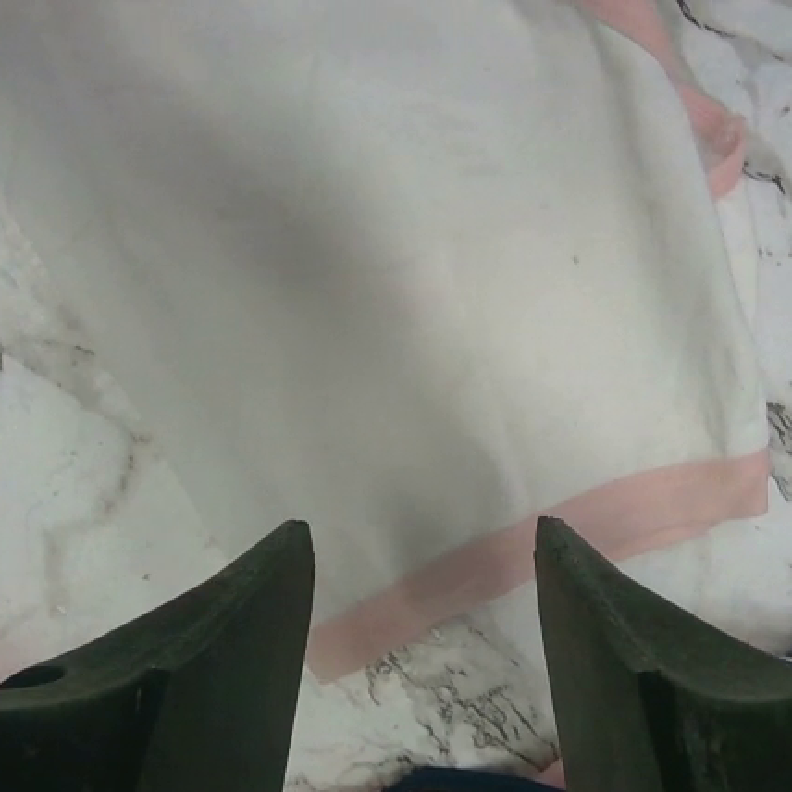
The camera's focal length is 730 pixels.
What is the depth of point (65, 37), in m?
0.18
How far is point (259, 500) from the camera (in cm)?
19.9
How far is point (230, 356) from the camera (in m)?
0.19
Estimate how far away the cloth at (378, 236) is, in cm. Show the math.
True span ≈ 17.5 cm
Edge pixels: (98, 346), (717, 105)
Span in the image = √((717 - 98)² + (346 - 105)²) = 664 px
Distance from the camera = focal length · true span / span in the image = 730 · 17.5 / 664 = 19.2 cm
